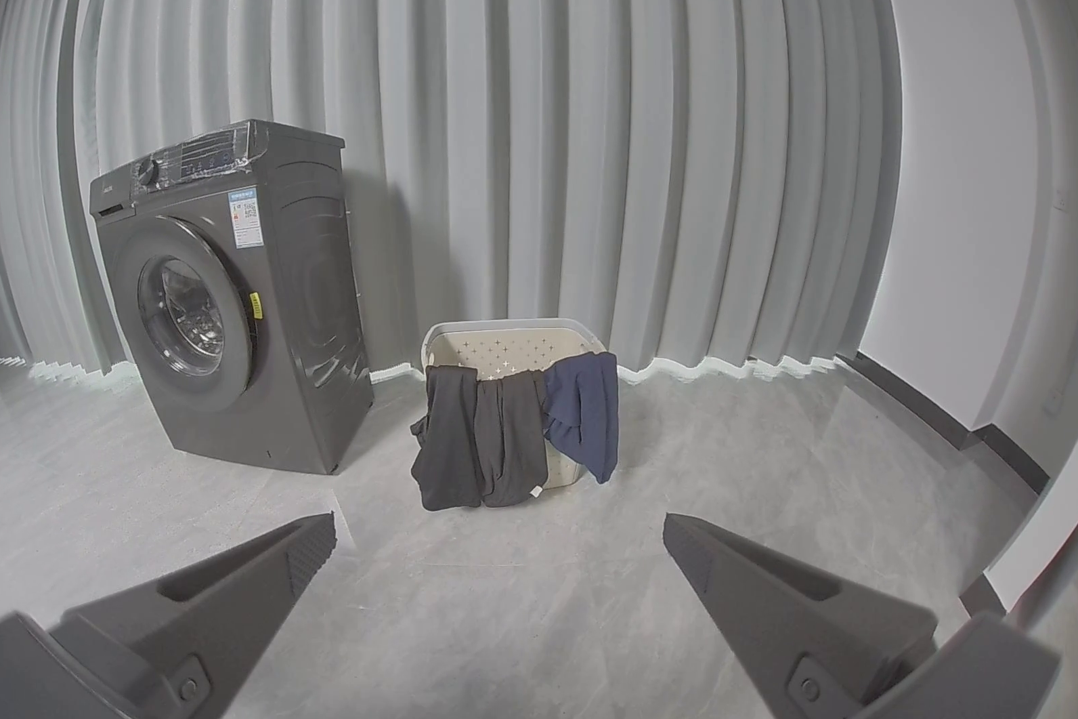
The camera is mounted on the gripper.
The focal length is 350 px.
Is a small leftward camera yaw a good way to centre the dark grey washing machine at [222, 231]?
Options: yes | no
yes
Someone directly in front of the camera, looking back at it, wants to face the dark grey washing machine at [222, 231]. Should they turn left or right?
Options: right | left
right
